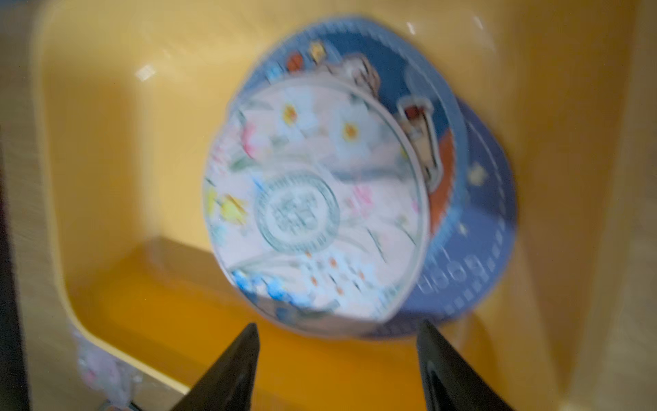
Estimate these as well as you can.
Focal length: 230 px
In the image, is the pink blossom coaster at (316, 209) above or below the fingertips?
Above
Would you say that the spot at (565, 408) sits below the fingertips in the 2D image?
Yes
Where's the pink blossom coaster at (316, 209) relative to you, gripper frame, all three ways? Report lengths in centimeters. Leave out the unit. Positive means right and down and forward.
[-1.0, -1.6, 7.6]
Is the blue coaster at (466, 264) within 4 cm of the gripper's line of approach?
No
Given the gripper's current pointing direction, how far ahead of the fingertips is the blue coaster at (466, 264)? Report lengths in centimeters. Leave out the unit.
4.9
